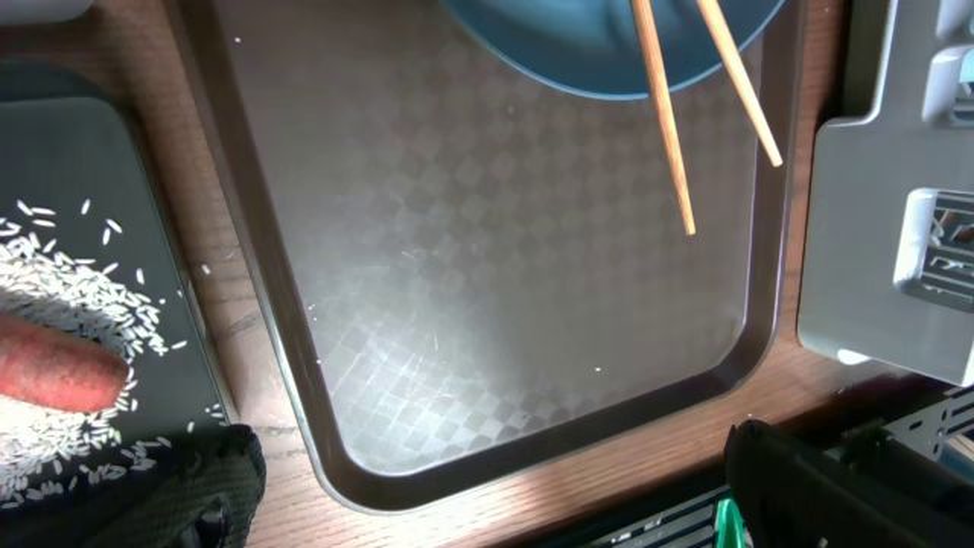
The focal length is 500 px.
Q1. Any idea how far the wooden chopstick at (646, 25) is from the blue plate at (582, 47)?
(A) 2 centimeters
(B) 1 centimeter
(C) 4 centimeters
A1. (C) 4 centimeters

